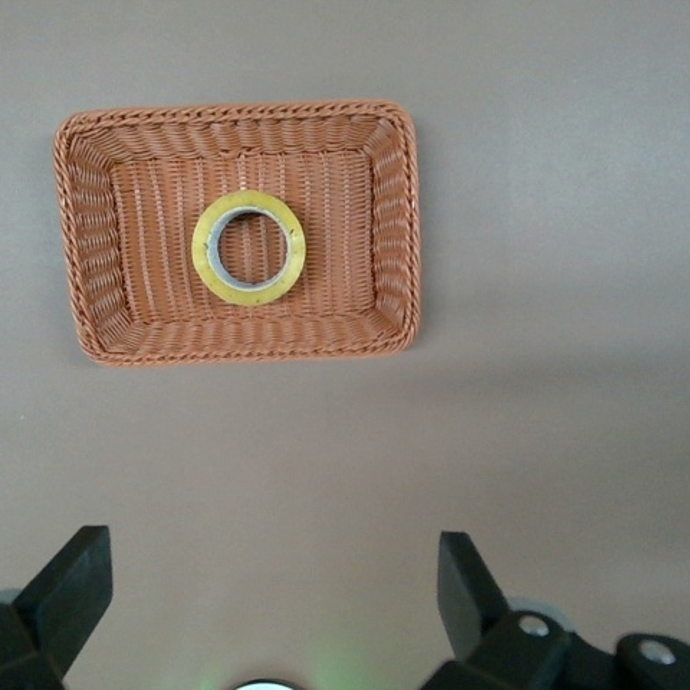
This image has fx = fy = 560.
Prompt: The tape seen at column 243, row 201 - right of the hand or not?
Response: No.

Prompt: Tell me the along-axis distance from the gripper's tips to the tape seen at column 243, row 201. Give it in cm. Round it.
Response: I'd say 40 cm.

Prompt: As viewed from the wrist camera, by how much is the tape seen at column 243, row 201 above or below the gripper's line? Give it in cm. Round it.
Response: Approximately 17 cm up.

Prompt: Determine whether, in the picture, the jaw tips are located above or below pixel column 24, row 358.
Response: In the picture, the jaw tips are below pixel column 24, row 358.

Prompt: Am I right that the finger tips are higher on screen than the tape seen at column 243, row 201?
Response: No.

